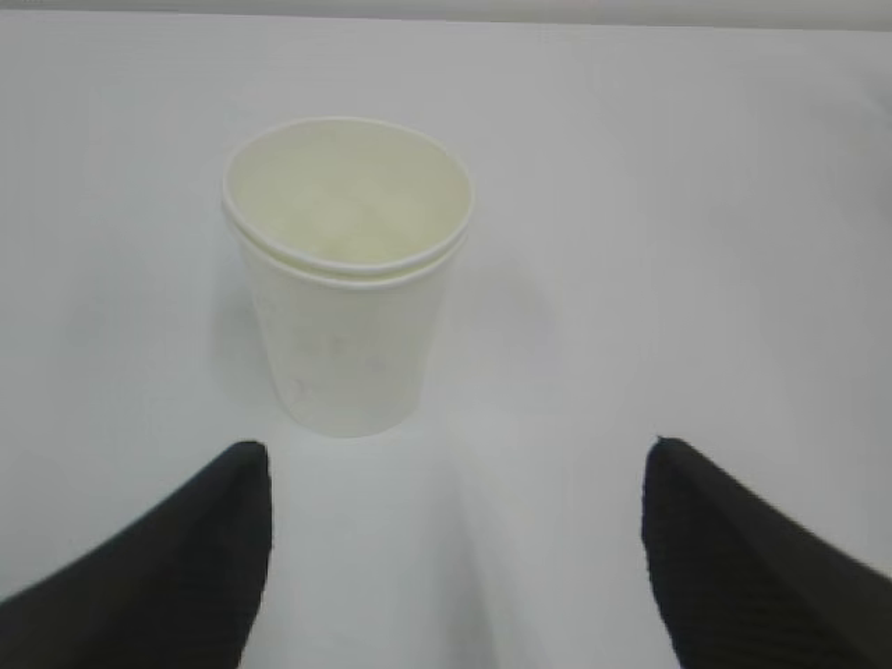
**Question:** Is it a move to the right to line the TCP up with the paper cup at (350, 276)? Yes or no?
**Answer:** No

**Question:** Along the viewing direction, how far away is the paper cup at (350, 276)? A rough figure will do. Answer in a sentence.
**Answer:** The camera sees the paper cup at (350, 276) at a depth of 18 cm.

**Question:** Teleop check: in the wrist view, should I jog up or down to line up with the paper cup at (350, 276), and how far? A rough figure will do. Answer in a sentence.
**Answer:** The gripper-frame vertical offset from the gripper line to the paper cup at (350, 276) comes out to 2 cm up.

